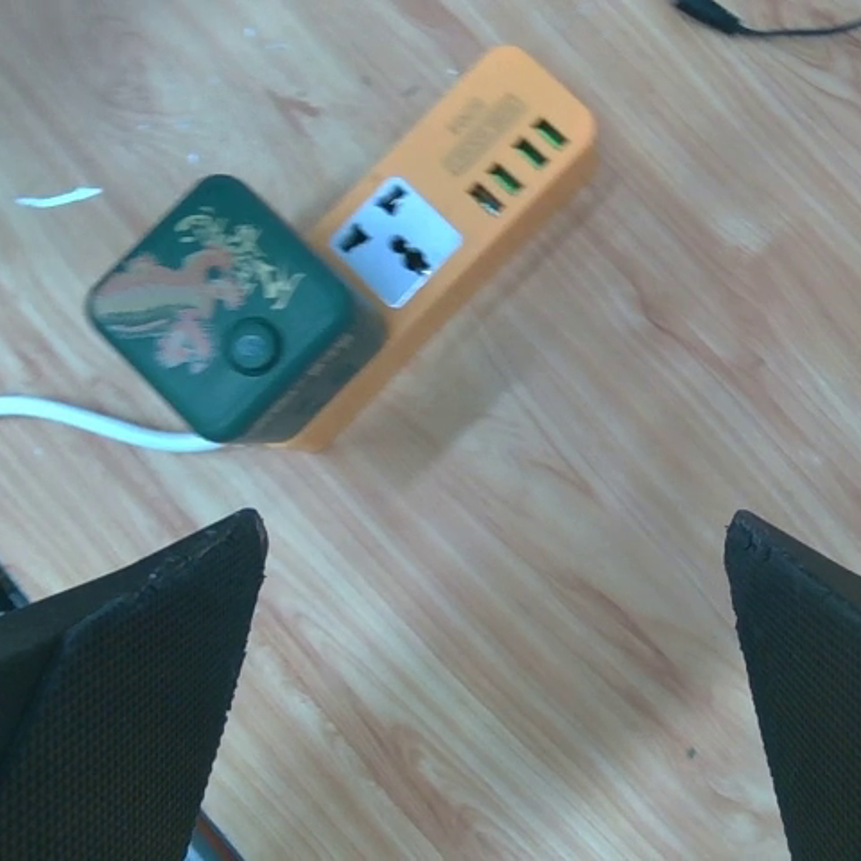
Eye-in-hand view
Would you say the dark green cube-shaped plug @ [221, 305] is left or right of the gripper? left
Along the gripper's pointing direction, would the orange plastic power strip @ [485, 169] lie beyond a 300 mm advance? no
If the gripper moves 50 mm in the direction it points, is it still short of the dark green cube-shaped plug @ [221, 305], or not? yes
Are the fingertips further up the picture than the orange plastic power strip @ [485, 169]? no
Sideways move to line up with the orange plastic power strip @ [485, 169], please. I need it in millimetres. 8 mm left
